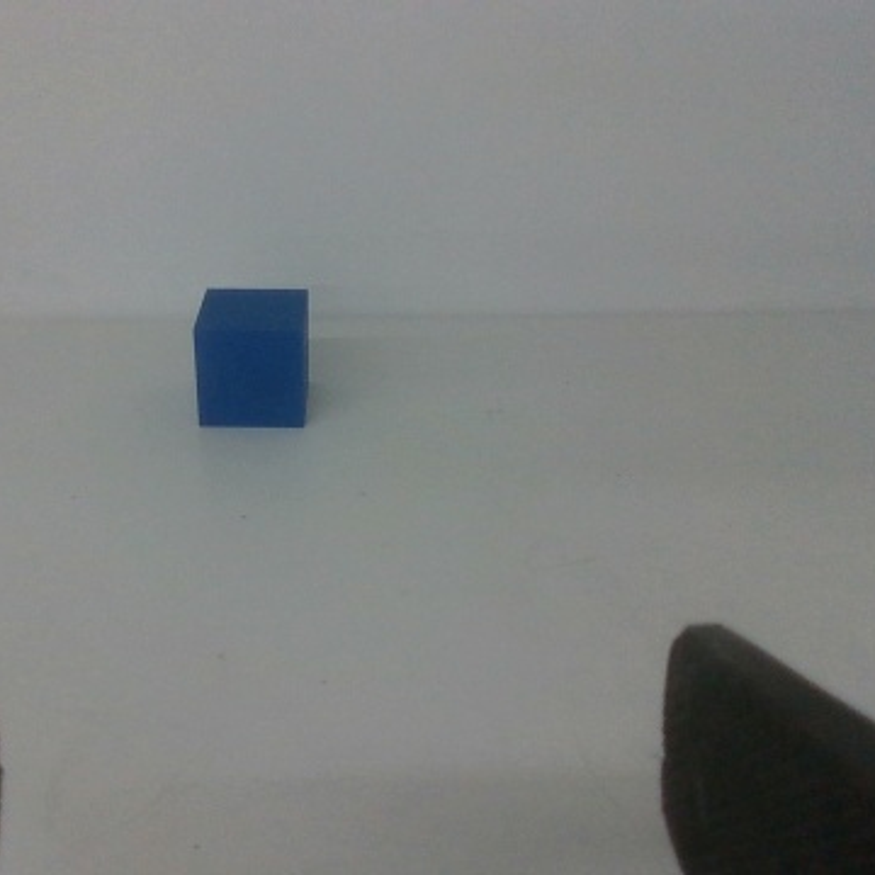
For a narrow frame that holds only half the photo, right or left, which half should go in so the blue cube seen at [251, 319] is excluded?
right

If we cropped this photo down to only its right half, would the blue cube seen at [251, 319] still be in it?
no

